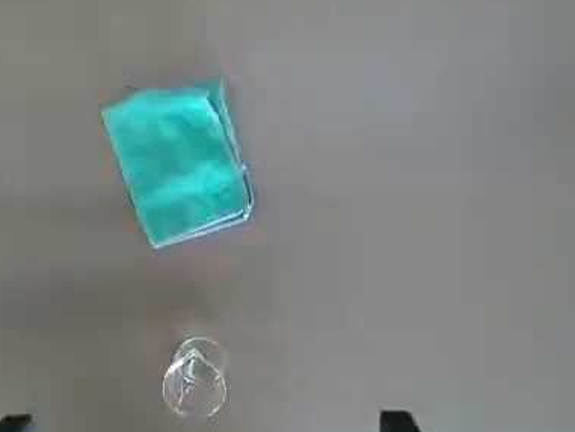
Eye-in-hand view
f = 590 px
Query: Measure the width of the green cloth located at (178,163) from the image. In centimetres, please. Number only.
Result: 11.8
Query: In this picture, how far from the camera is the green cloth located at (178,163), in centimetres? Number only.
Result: 57.0
